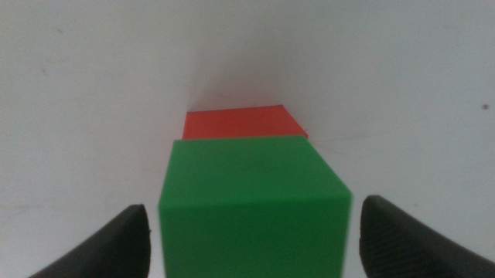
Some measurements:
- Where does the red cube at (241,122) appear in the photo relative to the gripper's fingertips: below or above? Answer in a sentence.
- The red cube at (241,122) appears above the gripper's fingertips in the photo.
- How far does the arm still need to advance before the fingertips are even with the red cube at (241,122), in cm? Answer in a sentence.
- Looking down the gripper's axis, the fingertips are behind the red cube at (241,122) by 4.4 cm.
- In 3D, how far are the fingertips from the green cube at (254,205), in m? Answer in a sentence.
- The gap between the jaw tips and the green cube at (254,205) is about 0.042 m.
